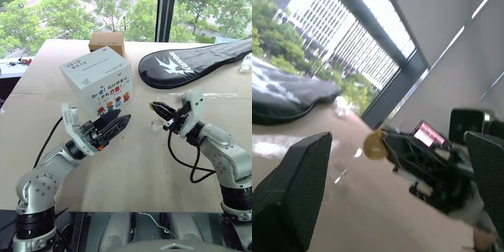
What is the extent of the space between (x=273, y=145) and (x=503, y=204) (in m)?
0.32

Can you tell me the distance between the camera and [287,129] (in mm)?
387

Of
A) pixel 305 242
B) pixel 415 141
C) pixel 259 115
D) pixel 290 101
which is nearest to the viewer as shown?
pixel 305 242

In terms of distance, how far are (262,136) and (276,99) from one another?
0.327 feet

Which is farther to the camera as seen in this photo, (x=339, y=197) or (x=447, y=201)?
(x=339, y=197)

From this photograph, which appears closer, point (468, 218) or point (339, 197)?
point (468, 218)

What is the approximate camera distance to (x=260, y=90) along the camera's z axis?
0.38m

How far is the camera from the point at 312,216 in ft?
0.24

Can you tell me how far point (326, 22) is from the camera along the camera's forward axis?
1.41 metres

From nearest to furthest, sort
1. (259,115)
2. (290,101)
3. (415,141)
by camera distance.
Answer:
(415,141)
(259,115)
(290,101)

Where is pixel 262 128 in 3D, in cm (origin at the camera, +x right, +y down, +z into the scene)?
(-18.6, 0.5, 33.2)

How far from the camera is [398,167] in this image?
0.540 feet

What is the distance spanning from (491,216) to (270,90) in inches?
16.88

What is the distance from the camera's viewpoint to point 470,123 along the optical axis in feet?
0.69

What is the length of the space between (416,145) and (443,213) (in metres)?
0.07

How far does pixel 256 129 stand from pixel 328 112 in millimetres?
328

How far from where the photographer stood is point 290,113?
0.39m

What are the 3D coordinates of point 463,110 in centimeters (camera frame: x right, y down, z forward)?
(9.2, -1.7, 22.0)

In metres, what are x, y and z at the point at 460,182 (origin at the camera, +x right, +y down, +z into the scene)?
(0.073, 0.050, 0.180)

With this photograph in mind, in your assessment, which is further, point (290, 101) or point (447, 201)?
point (290, 101)

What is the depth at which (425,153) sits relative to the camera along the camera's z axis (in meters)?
0.17

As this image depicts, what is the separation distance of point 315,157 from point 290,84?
462mm

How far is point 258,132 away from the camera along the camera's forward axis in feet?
1.04
